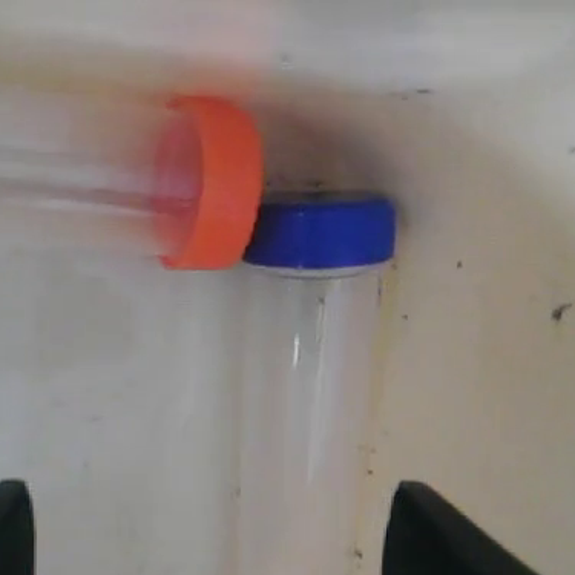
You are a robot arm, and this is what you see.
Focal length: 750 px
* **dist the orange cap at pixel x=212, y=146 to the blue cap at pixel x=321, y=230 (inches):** 1.2
